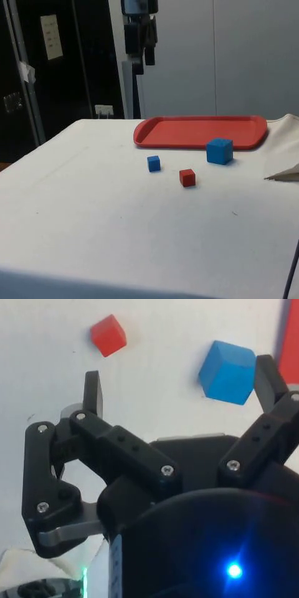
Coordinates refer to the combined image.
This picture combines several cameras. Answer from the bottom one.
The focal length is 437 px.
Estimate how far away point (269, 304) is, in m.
0.49
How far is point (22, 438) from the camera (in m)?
0.60
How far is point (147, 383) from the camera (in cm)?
54.7
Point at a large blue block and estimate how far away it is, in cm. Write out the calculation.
Position in the image: (227, 372)
Opposite edges: (221, 400), (234, 344)
Size in pixels = √((234 − 221)² + (400 − 344)²) = 57 px
Real size ≈ 6.8 cm
Distance from the camera = focal length × real size / size in pixels = 437 × 6.8 / 57 = 52.1 cm
